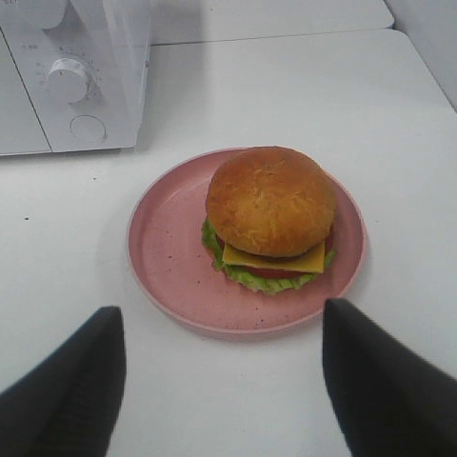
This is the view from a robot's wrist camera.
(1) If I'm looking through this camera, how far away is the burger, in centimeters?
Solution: 33.8 centimetres
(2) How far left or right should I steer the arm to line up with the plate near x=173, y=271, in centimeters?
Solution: 3.3 centimetres left
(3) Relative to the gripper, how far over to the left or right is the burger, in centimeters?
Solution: 4.2 centimetres right
